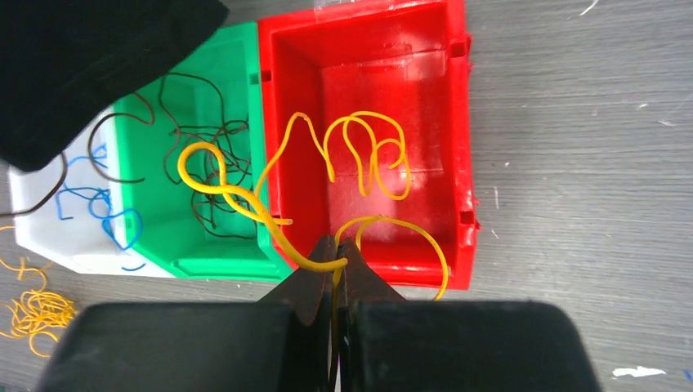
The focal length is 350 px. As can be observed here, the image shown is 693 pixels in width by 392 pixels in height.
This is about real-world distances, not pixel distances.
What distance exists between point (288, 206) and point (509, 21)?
19.8 cm

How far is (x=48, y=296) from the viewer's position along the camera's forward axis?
39.7cm

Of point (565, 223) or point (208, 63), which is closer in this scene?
point (565, 223)

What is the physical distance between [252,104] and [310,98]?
0.06 meters

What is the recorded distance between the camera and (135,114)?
0.26 metres

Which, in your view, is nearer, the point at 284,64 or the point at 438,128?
the point at 284,64

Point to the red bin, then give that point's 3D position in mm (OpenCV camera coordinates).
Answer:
(460, 147), at (63, -28, 189)

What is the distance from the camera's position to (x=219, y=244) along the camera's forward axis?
1.022 feet

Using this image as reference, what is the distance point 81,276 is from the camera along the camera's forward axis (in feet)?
1.27

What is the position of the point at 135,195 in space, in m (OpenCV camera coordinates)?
(-0.151, -0.004, 0.256)

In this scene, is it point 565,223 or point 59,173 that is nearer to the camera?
point 565,223

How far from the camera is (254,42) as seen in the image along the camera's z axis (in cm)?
21.4

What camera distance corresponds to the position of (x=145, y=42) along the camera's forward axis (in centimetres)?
15.0

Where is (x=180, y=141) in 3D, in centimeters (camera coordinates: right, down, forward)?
(-13.6, -4.9, 29.4)

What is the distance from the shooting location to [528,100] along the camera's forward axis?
0.24 meters

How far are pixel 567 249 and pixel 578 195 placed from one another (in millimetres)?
38

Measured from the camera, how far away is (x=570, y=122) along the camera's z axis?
23.8 centimetres

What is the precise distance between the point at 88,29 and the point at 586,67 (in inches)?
10.92
